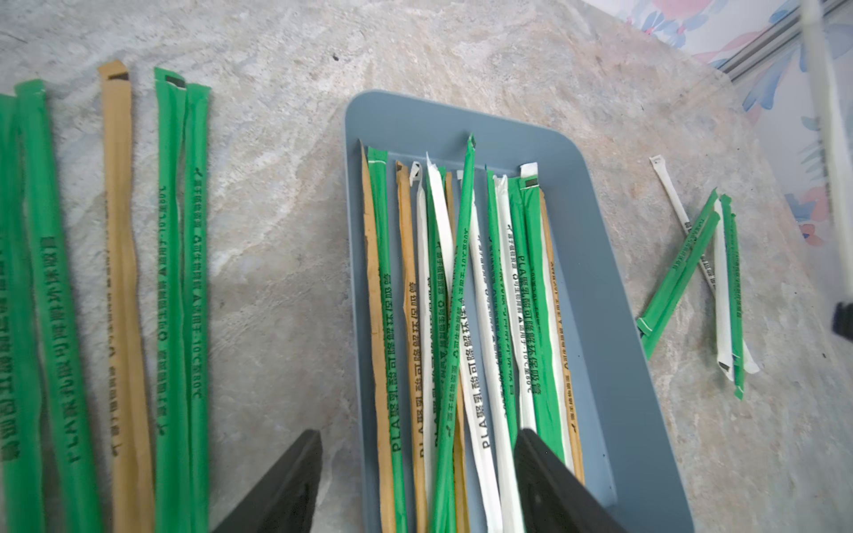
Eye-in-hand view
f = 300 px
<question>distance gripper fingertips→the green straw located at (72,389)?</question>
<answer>Approximately 145 millimeters</answer>
